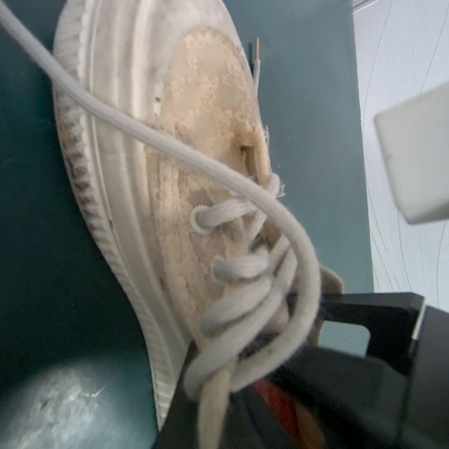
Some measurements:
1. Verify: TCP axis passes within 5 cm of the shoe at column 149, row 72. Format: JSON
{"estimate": false}
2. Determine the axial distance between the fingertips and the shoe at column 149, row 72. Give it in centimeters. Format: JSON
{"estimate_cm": 3.2}
